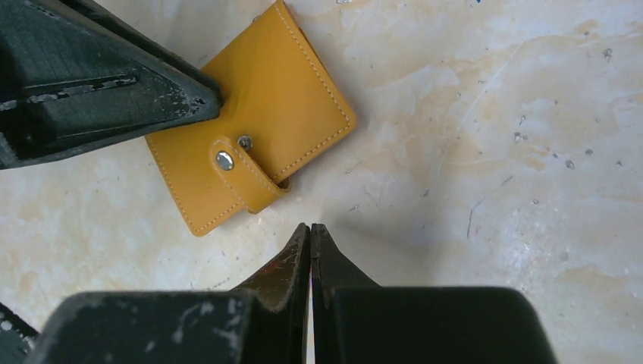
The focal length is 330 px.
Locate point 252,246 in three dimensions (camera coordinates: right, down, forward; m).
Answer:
(-0.037, 0.033, 0.176)

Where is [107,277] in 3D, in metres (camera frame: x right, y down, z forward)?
(-0.142, 0.062, 0.215)

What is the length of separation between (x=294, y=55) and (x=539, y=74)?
0.338ft

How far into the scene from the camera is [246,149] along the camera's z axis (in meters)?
0.152

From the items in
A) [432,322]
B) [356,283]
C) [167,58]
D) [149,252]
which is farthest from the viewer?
[149,252]

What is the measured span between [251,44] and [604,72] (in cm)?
14.8

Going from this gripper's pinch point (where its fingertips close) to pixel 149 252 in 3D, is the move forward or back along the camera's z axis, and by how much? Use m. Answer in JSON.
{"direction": "forward", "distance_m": 0.053}

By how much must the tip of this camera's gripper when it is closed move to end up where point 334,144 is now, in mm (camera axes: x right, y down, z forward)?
(10, -40, 10)

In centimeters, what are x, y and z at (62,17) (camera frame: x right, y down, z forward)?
(-9.2, -5.9, 11.4)

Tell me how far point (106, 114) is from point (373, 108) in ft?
0.384

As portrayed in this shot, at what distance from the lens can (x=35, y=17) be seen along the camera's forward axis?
0.114 m

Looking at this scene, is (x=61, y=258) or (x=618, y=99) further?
(x=61, y=258)

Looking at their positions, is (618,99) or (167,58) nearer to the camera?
(618,99)

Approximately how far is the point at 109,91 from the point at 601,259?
0.206m

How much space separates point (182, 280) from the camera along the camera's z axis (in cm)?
19.2

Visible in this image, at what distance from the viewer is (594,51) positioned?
12.3cm

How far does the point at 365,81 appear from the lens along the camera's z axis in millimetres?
154

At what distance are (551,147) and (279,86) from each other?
117 millimetres

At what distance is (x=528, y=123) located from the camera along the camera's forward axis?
5.14 inches

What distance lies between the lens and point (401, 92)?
148mm

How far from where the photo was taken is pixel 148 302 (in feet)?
0.108

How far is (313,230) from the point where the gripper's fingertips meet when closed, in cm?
1.5

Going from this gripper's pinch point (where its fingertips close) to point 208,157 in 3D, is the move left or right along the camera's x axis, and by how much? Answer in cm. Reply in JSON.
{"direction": "left", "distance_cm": 5.3}

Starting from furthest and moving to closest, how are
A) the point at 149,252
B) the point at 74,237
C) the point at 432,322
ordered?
the point at 74,237 → the point at 149,252 → the point at 432,322

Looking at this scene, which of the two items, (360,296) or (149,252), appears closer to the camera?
(360,296)

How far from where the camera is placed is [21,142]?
0.414 ft

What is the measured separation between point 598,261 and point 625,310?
0.063ft
